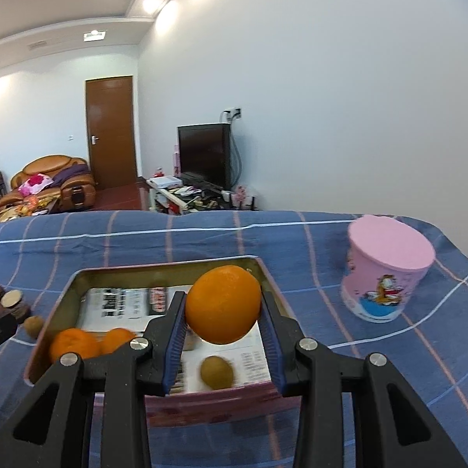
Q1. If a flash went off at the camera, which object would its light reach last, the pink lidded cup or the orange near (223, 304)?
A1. the pink lidded cup

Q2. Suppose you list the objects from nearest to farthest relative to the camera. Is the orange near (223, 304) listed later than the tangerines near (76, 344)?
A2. no

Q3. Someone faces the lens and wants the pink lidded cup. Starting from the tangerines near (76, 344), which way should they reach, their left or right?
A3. left

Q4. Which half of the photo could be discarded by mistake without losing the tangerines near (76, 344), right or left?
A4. right

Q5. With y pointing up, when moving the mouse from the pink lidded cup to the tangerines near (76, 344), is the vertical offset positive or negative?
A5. negative

